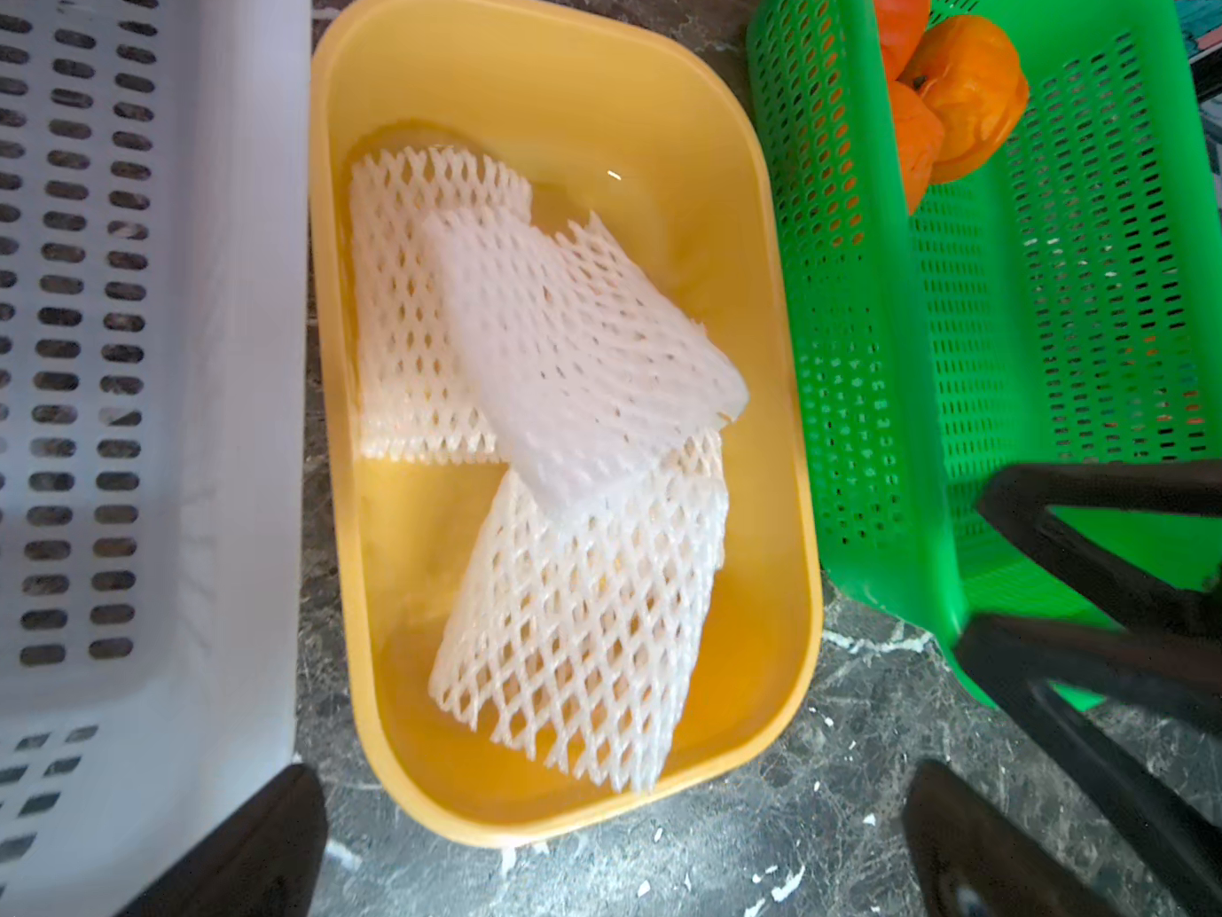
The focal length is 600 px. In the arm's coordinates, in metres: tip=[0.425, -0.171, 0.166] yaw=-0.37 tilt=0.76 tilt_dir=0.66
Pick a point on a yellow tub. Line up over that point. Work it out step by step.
Yellow tub: pixel (509, 30)
Where the gripper would land: (466, 682)
Offset right in the image ~ 0.004 m
Offset up in the image ~ 0.199 m
Image right, in the arm's axes = (cos(yaw), sin(yaw)) = (cos(-0.37), sin(-0.37)) = (0.932, -0.362)
Image up, in the arm's axes = (-sin(yaw), cos(yaw)) = (0.362, 0.932)
Move = offset right * image right + offset up * image up = 0.004 * (0.932, -0.362) + 0.199 * (0.362, 0.932) = (0.076, 0.184) m
Goal = tip + move = (0.425, -0.171) + (0.076, 0.184) = (0.501, 0.013) m
Length of the move = sqrt(0.076**2 + 0.184**2) = 0.199 m
Lined up before the move (within 0.02 m)? 0.199 >= 0.02, so no
